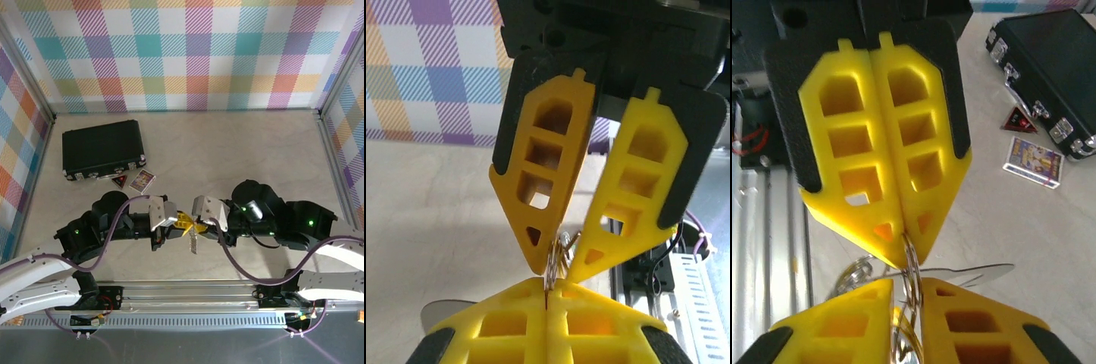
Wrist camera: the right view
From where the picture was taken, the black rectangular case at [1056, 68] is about 51.8 centimeters away.
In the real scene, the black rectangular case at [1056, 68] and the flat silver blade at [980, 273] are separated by 37.1 centimeters, point to point.
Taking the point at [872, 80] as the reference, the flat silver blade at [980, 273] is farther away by 32.2 centimeters.
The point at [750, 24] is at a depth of 8.0 centimeters.
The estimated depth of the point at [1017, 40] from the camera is 53.5 centimeters.
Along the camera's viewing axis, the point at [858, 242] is 8.6 centimeters out.
